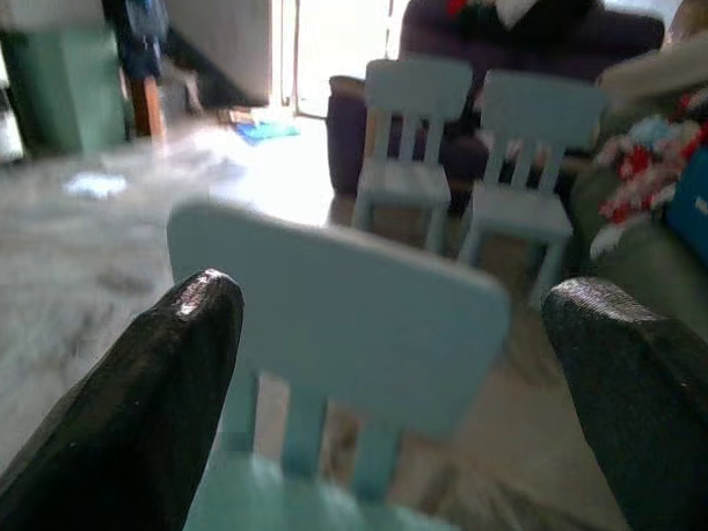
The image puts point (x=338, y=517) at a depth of 0.47m.
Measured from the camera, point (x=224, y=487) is 0.49m away.
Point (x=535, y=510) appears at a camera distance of 0.85m.
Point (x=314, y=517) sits 0.47m from the camera.
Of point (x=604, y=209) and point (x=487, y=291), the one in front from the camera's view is point (x=487, y=291).
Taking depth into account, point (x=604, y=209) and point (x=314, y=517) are 0.97m apart.
